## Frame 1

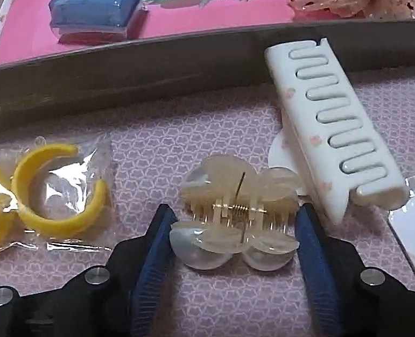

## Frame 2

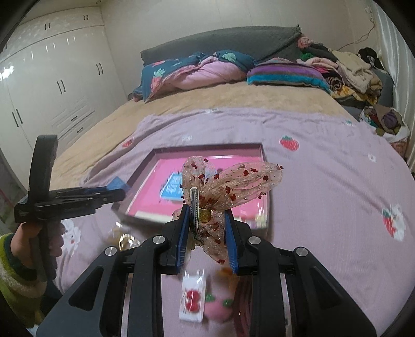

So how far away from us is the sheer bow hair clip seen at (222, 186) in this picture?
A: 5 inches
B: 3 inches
A
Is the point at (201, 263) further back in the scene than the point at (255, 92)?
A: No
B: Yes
A
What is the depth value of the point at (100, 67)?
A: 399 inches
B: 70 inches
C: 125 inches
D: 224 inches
B
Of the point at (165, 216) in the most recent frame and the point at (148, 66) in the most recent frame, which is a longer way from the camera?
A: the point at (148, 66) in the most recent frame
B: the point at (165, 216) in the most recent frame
A
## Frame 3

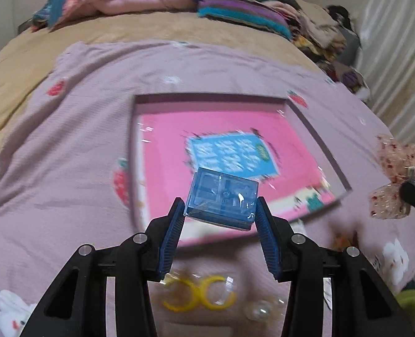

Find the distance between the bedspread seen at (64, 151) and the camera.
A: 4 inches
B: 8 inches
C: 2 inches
B
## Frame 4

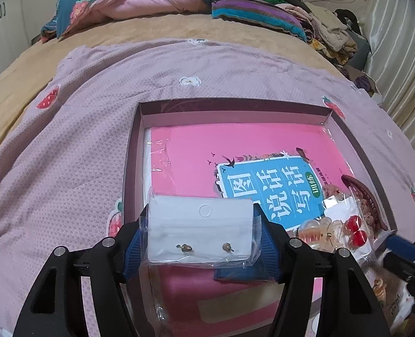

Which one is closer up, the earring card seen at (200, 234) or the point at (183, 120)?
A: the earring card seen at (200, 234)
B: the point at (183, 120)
A
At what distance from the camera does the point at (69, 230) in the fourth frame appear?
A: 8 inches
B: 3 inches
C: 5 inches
C
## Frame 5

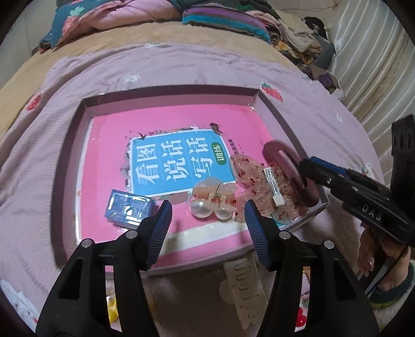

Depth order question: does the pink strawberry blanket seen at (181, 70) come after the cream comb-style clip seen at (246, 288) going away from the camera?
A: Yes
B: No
A
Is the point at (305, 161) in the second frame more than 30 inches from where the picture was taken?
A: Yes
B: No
B
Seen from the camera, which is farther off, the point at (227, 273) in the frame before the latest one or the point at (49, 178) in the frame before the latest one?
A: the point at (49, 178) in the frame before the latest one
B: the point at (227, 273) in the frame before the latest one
A
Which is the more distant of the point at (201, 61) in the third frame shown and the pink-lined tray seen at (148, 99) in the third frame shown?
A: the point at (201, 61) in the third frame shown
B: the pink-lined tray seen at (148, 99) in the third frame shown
A
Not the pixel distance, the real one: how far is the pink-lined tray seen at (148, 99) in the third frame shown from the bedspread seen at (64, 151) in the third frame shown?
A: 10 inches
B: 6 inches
B
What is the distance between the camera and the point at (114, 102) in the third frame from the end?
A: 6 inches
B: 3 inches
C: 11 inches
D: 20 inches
C
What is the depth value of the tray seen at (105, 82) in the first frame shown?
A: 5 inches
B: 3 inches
A
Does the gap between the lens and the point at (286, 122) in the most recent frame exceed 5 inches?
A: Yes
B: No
A
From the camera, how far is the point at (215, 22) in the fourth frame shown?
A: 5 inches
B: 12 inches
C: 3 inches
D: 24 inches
D
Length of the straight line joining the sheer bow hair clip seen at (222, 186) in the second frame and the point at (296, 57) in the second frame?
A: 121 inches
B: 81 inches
B
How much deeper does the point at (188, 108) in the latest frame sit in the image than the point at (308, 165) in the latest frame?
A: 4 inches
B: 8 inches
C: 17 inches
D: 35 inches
A
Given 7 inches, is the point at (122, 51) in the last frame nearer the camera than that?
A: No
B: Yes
A
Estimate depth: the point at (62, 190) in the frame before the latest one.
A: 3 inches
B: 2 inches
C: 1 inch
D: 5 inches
D
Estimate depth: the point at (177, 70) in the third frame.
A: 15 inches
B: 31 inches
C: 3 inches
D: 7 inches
A
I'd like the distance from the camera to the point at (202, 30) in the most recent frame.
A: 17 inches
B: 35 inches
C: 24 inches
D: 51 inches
C
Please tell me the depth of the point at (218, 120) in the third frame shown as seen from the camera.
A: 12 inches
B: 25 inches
A
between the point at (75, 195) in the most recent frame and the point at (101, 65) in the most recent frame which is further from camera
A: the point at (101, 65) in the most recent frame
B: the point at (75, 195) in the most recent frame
A
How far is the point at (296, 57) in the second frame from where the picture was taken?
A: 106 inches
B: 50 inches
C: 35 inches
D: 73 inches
B
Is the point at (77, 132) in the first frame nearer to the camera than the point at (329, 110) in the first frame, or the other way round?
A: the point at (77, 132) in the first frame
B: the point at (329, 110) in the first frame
B
